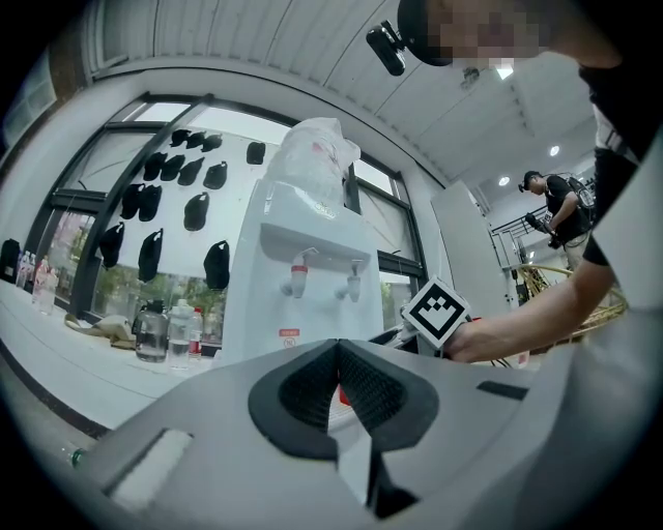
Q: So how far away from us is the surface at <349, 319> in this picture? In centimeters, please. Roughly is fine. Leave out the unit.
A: 30
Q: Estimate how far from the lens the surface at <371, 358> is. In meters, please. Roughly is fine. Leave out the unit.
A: 0.08
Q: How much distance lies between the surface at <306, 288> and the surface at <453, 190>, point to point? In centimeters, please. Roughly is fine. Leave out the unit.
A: 187
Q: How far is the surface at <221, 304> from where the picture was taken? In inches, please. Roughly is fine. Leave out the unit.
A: 27
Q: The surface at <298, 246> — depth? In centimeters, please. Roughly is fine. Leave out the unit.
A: 27
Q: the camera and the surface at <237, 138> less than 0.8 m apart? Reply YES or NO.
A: NO
